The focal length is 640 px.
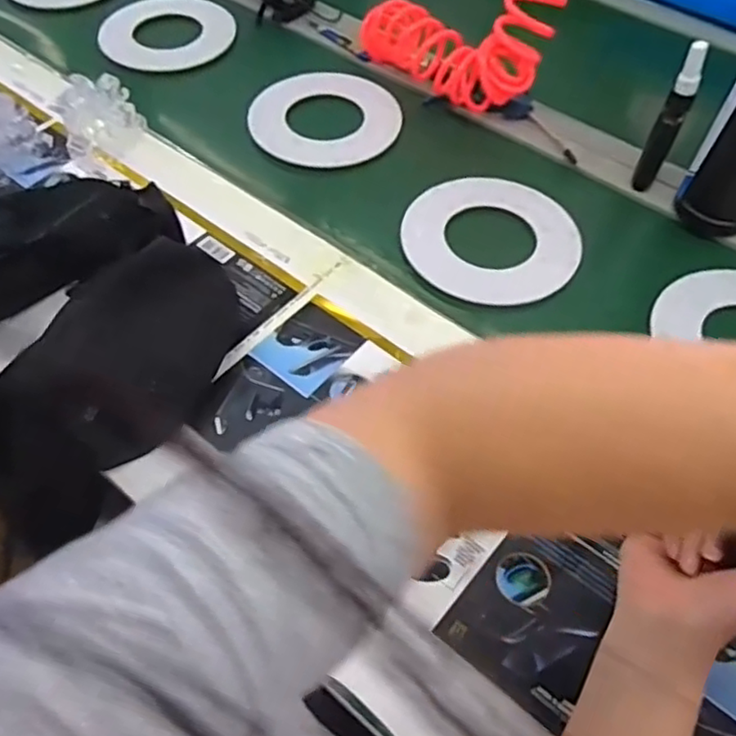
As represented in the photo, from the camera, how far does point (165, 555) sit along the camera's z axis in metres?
0.201

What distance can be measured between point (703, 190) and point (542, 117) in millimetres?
219

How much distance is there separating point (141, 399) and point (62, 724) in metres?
0.437

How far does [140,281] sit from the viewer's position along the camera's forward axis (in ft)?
1.925

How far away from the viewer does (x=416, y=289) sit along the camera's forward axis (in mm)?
683

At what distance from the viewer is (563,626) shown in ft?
1.603

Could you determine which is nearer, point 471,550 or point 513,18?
point 471,550

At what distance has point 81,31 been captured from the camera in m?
1.060

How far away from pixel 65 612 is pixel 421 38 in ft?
2.780

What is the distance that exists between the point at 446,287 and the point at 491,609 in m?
0.352

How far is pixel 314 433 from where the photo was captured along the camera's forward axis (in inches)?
9.64

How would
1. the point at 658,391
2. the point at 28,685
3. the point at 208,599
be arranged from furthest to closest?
the point at 658,391, the point at 208,599, the point at 28,685

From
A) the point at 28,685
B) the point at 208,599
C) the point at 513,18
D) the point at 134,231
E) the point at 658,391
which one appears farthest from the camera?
the point at 513,18

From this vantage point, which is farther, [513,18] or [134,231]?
[513,18]

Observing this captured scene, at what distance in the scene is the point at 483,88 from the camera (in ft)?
2.685

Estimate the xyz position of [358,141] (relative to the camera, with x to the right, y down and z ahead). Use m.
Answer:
(-0.013, -0.285, 0.833)

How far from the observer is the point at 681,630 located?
0.386m

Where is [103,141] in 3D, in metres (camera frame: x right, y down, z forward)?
(-0.320, -0.273, 0.780)

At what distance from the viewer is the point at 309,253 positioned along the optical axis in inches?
27.79

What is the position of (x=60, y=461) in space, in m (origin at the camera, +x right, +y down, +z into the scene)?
(-0.262, 0.080, 0.531)

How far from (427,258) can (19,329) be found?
0.442 metres

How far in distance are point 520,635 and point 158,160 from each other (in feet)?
2.154

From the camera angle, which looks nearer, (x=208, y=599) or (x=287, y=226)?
(x=208, y=599)
